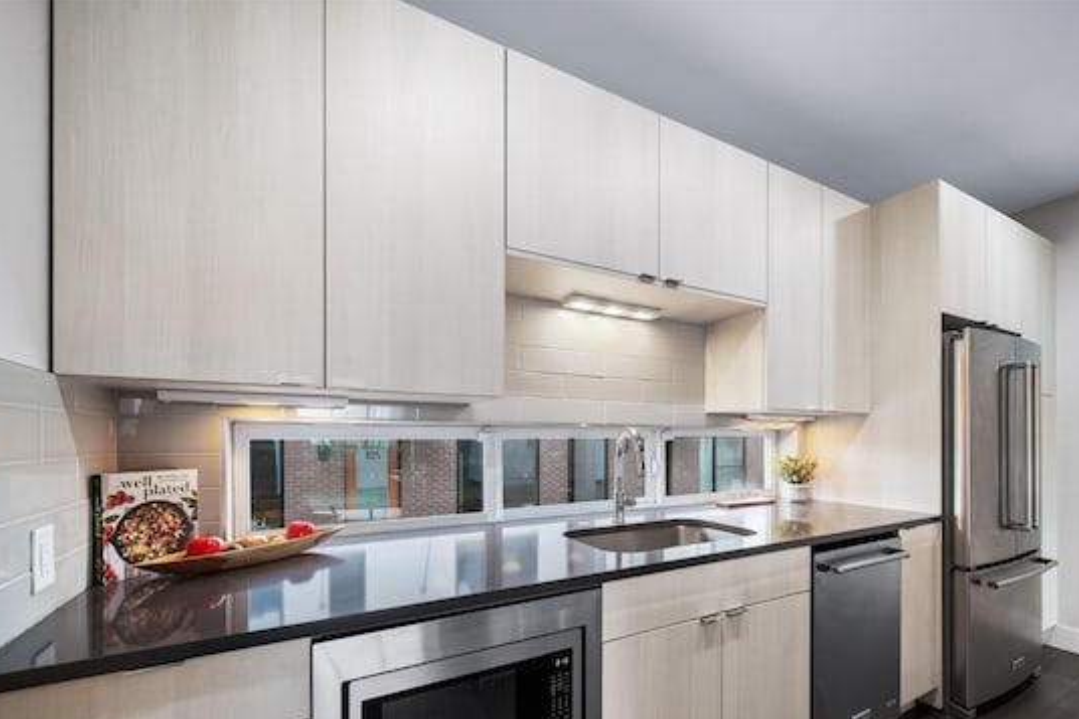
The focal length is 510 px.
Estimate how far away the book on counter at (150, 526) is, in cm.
125.3
